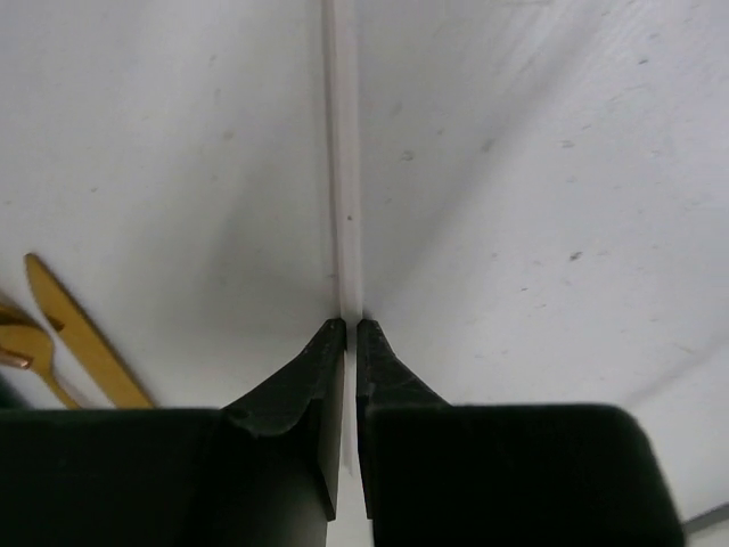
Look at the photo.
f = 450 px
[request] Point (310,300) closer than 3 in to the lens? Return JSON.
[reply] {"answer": false}
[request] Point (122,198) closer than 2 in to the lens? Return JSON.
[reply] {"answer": false}
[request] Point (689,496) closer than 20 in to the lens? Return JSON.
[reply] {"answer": true}
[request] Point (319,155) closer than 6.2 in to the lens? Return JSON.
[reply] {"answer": true}
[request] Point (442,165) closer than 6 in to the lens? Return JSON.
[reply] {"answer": true}
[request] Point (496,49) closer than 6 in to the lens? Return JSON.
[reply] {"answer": true}
